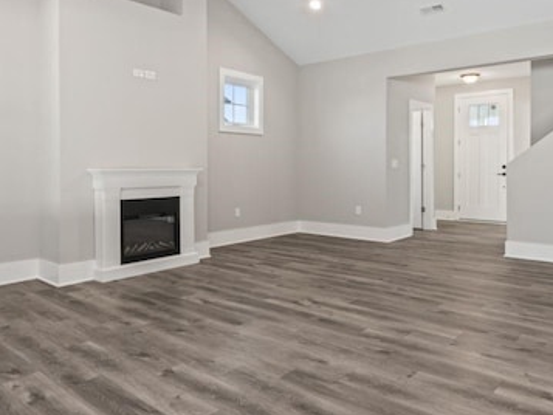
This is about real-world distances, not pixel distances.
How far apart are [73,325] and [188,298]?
927mm

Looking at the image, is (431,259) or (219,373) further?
(431,259)

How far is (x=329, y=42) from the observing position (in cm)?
665

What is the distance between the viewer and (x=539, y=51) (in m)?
4.93

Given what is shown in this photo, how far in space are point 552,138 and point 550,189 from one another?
0.60 meters

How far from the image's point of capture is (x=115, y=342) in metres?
2.95

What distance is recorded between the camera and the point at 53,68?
4.32 metres

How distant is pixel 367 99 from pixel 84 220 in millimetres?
4302

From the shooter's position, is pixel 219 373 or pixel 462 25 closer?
pixel 219 373

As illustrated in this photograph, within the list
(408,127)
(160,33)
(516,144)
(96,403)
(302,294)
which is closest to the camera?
(96,403)

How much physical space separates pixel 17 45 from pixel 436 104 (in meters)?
8.05

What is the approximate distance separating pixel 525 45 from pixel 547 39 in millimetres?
232

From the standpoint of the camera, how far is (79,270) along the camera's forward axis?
177 inches

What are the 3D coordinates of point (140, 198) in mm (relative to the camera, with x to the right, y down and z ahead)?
(-1412, -104, 4764)

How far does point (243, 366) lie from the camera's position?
2.58 metres

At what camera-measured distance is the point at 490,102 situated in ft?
29.1

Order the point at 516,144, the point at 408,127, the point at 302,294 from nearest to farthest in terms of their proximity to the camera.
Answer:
1. the point at 302,294
2. the point at 408,127
3. the point at 516,144

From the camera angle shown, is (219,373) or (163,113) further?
(163,113)

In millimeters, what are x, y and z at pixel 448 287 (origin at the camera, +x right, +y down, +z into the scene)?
(1587, 721, 4128)

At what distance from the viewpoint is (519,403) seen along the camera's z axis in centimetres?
211

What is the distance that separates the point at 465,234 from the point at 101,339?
608 cm

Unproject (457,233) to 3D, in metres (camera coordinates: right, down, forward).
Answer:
(3.08, 0.42, 7.52)

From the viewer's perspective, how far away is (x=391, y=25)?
5843 millimetres
